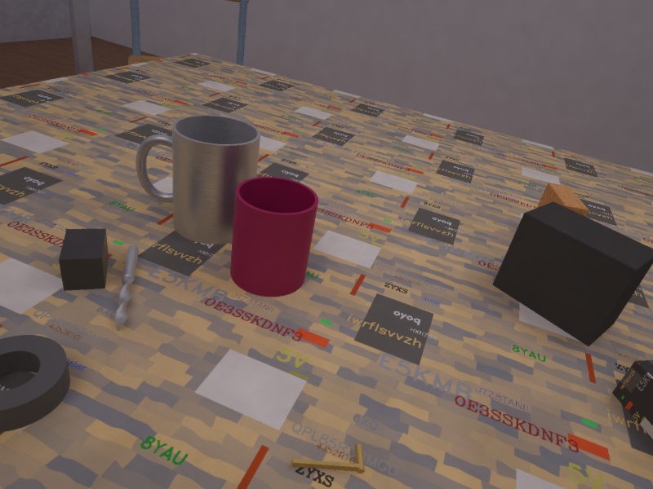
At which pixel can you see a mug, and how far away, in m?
[204,173], 0.433 m

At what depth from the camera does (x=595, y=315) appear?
42.2 cm

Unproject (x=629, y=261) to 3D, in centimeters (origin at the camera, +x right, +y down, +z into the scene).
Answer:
(25.8, 1.4, 39.9)

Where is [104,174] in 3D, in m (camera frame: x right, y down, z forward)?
(-0.267, -0.085, 0.564)

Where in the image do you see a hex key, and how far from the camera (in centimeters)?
(334, 464), 28.7 centimeters

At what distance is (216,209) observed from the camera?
0.45m

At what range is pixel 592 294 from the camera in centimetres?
42.0

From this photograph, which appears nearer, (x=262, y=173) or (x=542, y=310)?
(x=542, y=310)

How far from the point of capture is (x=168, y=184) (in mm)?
567

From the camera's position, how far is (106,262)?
410 mm

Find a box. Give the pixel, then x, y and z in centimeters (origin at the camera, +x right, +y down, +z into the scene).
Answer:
[572, 270], at (22.5, 2.4, 42.8)

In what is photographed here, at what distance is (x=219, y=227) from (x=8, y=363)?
0.21 metres

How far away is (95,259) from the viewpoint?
37.6cm

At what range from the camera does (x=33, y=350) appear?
0.997 feet

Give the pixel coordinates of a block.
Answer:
(84,259)

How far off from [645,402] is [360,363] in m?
0.22

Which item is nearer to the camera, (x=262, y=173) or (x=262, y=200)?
(x=262, y=200)

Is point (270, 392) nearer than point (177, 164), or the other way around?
point (270, 392)

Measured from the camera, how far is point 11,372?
0.31m

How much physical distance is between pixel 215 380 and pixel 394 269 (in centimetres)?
23.0

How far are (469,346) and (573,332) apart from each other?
0.11 metres
